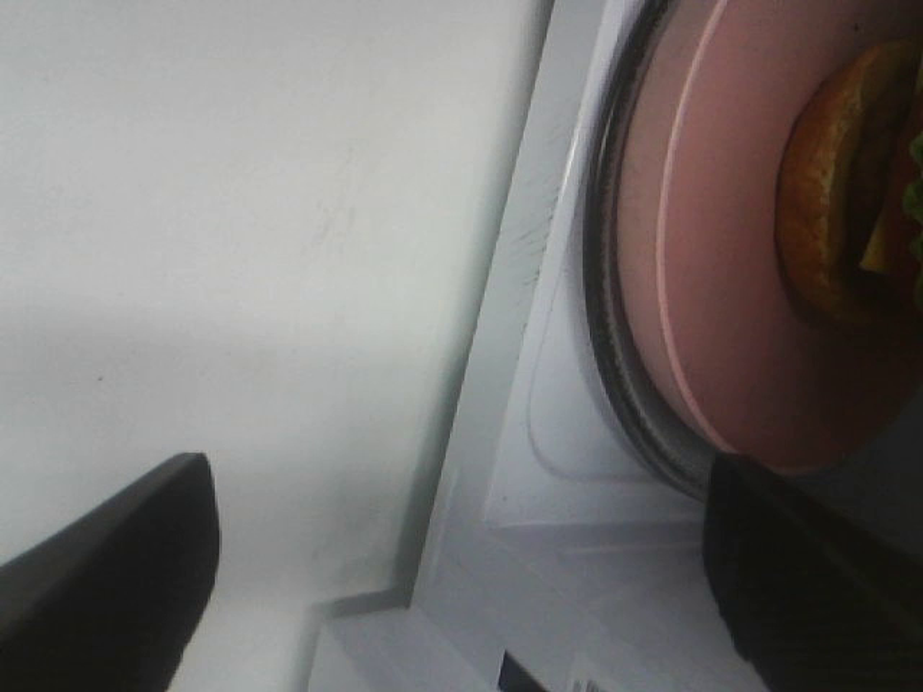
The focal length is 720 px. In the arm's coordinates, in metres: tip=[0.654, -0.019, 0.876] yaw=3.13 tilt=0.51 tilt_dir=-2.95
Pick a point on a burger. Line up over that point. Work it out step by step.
Burger: at (850, 202)
Where the gripper would land: (251, 317)
Offset right in the picture: about 0.202 m
Offset up in the picture: about 0.035 m
Picture right, in the arm's axes = (cos(yaw), sin(yaw)) = (cos(3.13), sin(3.13)) = (-1.000, 0.012)
Picture up, in the arm's axes = (-sin(yaw), cos(yaw)) = (-0.012, -1.000)
Move = offset right * picture right + offset up * picture up = 0.202 * (-1.000, 0.012) + 0.035 * (-0.012, -1.000) = (-0.202, -0.033) m
Goal = tip + move = (0.654, -0.019) + (-0.202, -0.033) = (0.452, -0.052) m
Distance to move = sqrt((-0.202)^2 + (-0.033)^2) = 0.205 m
Lined up already (within 0.02 m)? 0.205 >= 0.02, so no
